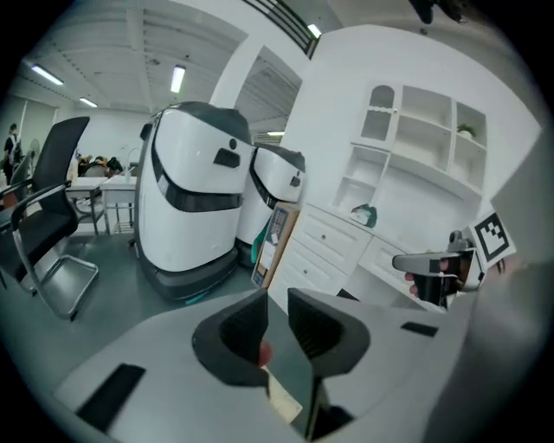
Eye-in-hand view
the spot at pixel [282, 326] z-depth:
74.6cm
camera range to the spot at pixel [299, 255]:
74.6cm
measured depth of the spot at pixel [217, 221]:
69.8cm
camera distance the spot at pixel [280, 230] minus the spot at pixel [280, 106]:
-173.8cm
